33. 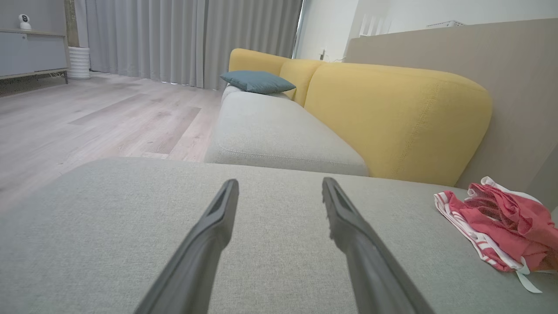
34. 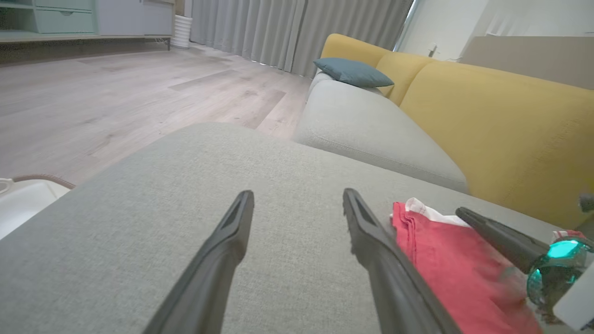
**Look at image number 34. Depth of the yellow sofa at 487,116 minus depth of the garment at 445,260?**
Around 54 centimetres deeper.

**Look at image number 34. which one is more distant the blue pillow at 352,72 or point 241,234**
The blue pillow at 352,72 is further away.

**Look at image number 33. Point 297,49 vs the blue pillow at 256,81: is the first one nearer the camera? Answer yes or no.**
no

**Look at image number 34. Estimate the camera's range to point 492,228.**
22 centimetres.

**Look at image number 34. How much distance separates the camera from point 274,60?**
347 centimetres.

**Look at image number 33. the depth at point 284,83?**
Roughly 178 centimetres from the viewpoint.

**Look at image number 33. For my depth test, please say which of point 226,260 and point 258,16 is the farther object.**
Point 258,16 is further away.

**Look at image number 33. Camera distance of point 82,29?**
The depth is 275 centimetres.

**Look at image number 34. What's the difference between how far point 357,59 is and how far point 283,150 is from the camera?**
Roughly 212 centimetres farther from the camera.

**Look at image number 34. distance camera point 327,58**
Looks like 180 centimetres.

